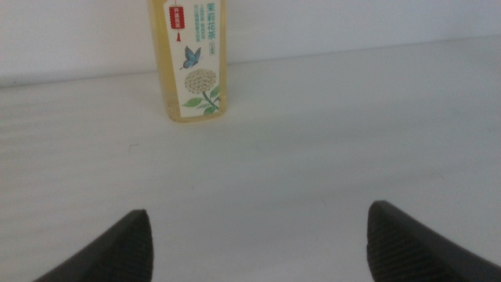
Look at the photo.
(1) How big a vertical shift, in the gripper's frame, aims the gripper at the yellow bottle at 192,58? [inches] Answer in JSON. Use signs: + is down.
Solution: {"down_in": -1.1}
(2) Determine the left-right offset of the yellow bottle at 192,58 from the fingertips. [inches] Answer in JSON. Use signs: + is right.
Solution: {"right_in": -2.2}
